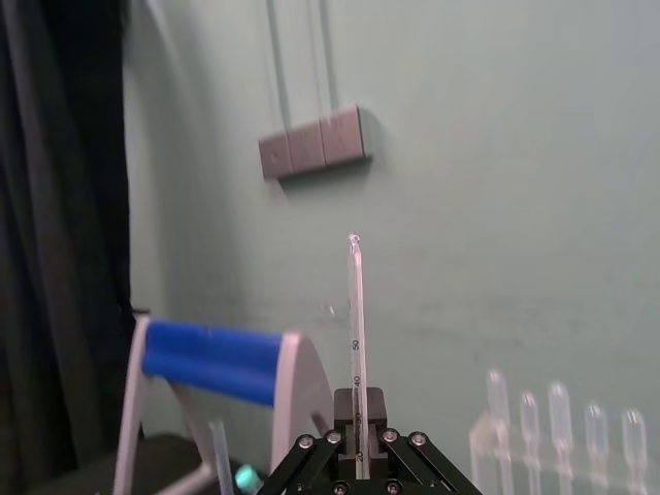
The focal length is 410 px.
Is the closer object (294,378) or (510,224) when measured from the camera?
(294,378)

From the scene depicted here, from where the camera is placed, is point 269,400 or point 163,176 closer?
point 269,400

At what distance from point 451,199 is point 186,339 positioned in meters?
0.455

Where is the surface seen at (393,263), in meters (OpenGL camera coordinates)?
(0.109, -0.017, -0.750)

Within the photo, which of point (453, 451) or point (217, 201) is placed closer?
point (453, 451)

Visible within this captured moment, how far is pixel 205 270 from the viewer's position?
3.658 ft

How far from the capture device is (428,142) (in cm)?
67.9

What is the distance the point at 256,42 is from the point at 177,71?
30.8 cm

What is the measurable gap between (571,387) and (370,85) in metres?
0.590

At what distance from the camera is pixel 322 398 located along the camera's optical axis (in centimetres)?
41.2

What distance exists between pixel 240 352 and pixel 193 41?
902mm

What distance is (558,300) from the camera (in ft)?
1.922

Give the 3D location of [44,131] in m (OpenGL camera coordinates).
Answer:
(-0.584, 0.248, -0.812)

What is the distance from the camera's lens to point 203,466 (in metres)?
0.638

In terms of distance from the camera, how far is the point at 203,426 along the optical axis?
61.6 cm

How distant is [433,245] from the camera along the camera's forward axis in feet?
2.287

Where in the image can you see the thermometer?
(356, 352)

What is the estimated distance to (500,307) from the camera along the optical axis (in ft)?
2.093
